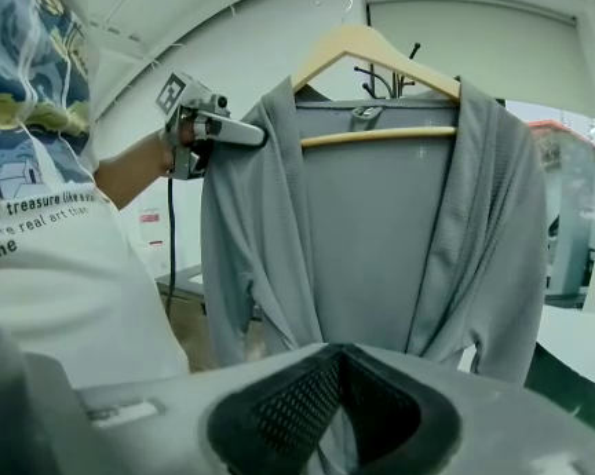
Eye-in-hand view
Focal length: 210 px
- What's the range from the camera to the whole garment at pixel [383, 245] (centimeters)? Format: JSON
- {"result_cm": 22.5}
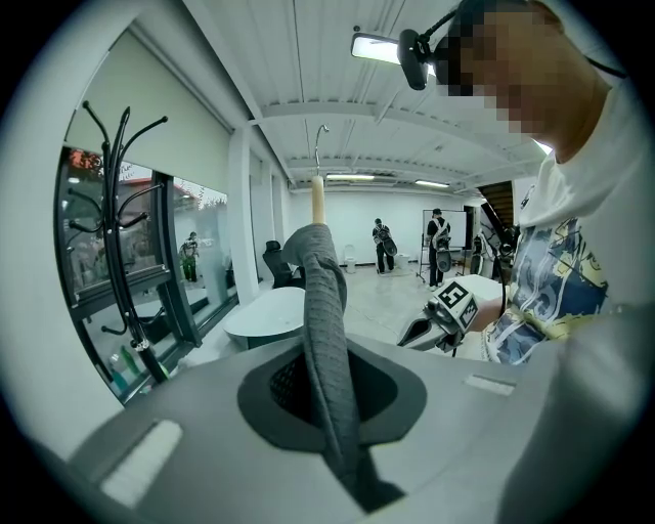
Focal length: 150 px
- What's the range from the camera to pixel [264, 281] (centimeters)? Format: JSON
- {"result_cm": 264.2}
